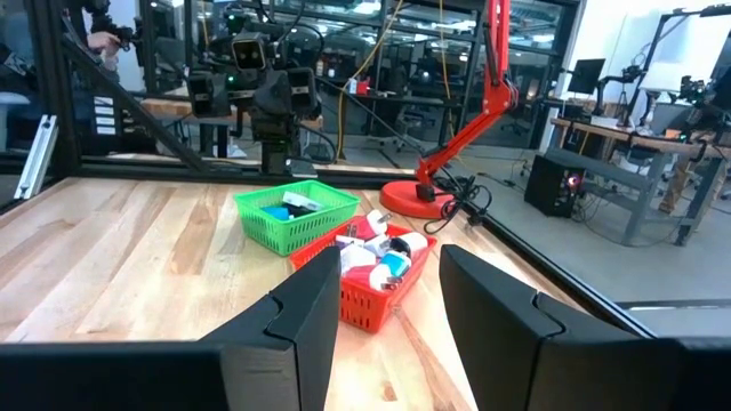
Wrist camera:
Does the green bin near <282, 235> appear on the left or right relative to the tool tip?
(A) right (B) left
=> (B) left
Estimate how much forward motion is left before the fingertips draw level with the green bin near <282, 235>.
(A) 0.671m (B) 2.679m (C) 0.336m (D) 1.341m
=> (C) 0.336m
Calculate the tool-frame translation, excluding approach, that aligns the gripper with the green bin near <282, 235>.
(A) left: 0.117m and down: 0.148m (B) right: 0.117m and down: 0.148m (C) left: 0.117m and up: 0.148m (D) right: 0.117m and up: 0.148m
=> (A) left: 0.117m and down: 0.148m
